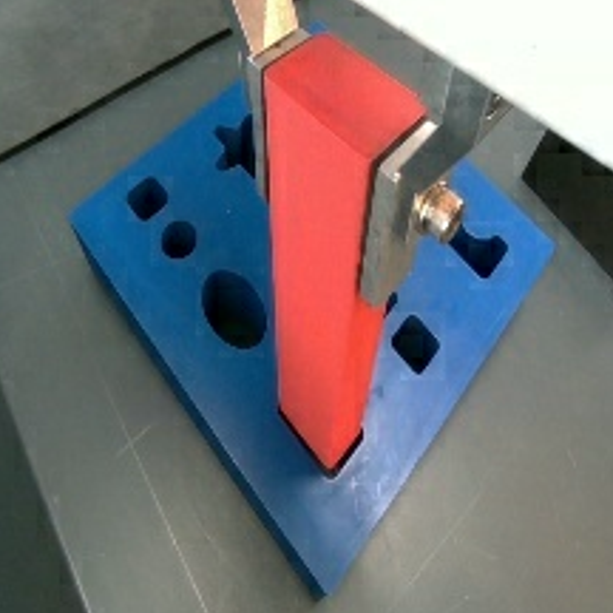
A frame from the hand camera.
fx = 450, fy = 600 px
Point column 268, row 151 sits 14.2cm from the camera.
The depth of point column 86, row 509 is 26.0cm.
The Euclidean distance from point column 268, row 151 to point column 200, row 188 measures 16.4cm.
